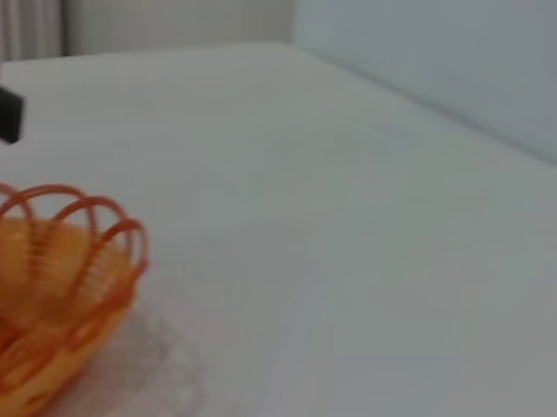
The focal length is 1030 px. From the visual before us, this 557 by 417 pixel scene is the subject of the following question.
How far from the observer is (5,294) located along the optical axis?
1.301ft

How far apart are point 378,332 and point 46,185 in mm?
204

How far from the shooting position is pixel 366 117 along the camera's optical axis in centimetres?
69.9

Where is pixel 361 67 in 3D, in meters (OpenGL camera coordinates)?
(0.064, 0.109, -0.795)

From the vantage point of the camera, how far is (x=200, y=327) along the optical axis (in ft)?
1.386

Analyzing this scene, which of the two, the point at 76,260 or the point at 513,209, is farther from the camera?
the point at 513,209

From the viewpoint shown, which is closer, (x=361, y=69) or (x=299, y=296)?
(x=299, y=296)

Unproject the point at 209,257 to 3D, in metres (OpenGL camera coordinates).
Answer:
(-0.032, -0.023, -0.484)

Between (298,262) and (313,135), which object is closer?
(298,262)

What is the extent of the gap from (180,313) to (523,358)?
0.138m

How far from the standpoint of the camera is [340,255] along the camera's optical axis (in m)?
0.492

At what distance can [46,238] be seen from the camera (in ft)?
1.319

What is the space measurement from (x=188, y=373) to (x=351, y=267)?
11.8 cm

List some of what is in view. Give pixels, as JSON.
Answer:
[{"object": "basket", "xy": [128, 250]}]

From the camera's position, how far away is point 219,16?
1.294 m

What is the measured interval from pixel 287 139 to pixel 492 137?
133 millimetres

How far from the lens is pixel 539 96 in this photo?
0.634 metres

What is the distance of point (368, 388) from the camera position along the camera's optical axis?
38.8 centimetres
